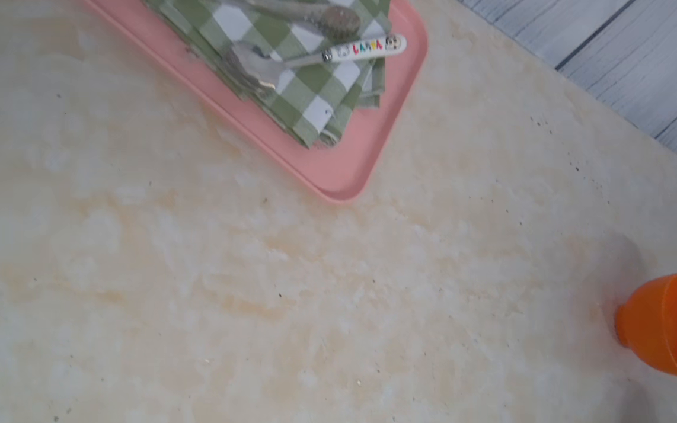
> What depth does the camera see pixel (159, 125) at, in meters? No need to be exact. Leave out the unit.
0.28
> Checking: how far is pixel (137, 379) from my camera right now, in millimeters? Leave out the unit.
232
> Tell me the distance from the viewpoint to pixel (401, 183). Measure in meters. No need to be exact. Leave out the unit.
0.39
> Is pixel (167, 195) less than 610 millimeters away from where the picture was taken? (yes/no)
yes
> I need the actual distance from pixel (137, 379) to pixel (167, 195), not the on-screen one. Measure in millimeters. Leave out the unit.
119
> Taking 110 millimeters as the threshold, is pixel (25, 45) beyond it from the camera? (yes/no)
yes
